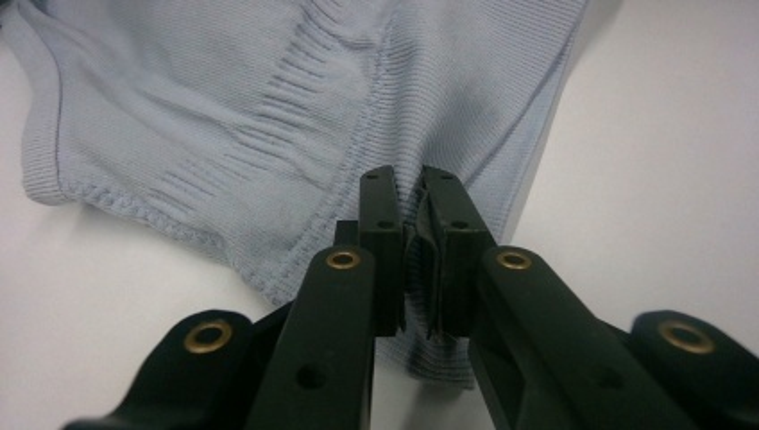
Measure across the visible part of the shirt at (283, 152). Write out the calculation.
Real size ≈ 14.0 cm
Edges: (24, 152), (532, 152)
Size in pixels = 532 - 24 = 508 px
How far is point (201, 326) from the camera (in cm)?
6.3
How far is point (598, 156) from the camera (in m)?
0.119
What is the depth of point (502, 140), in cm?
11.4
